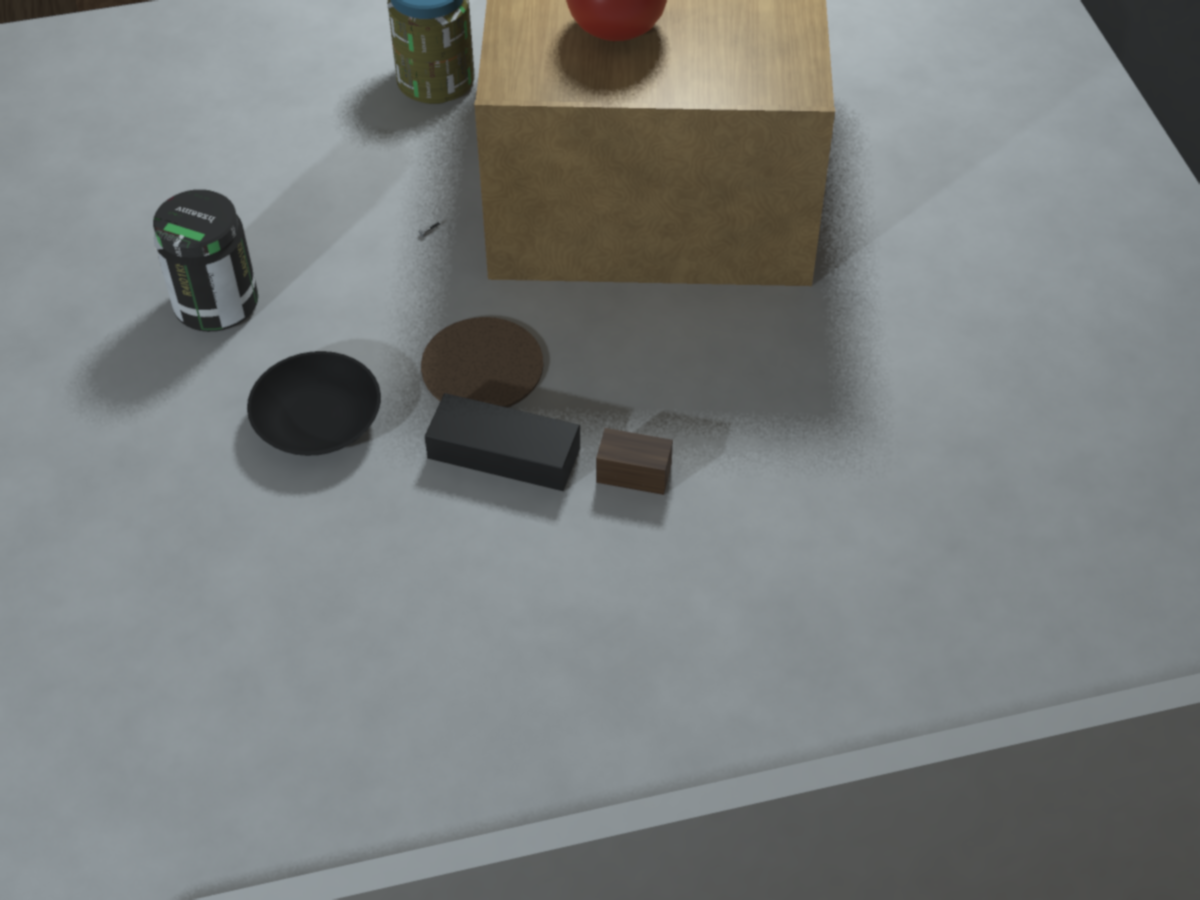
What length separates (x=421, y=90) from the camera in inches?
65.49

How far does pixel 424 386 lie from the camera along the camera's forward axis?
57.79 inches

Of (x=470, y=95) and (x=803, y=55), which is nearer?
(x=803, y=55)

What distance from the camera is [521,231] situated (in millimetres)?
1494

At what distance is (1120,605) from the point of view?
133.4cm

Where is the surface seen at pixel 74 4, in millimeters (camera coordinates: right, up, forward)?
(-883, 749, 2962)

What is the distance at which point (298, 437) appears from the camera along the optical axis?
1.430 metres

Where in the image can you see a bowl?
(314, 403)

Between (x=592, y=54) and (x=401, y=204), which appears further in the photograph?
(x=401, y=204)

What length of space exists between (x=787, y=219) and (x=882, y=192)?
17.3cm

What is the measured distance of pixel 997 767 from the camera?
1.145m

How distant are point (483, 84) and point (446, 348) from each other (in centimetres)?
22.6

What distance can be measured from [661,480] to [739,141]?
0.278m

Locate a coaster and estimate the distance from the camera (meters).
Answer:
[483,361], 1.479 meters

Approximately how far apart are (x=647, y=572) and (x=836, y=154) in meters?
0.501

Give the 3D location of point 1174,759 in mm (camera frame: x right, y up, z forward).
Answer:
(393, -212, 1206)

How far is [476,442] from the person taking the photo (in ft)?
4.567

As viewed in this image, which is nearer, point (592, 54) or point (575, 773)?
point (575, 773)

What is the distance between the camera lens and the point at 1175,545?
1.367 meters
